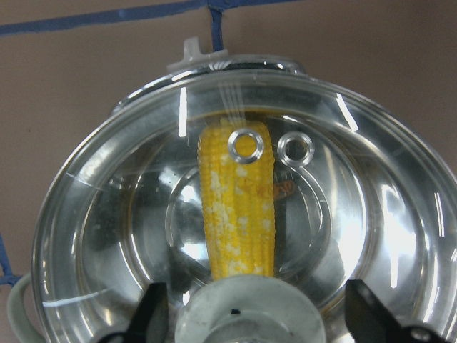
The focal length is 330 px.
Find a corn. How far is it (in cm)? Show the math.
Location: (237, 191)
Edges: (202, 202), (272, 196)
Span in the image = sqrt((272 - 202)**2 + (202 - 196)**2) = 70 px
Physical span ~ 4.7 cm
Depth = focal length * physical span / span in the image = 330 * 4.7 / 70 = 22.2 cm
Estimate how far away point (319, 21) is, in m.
0.269
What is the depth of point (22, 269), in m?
0.341
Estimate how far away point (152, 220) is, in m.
0.276
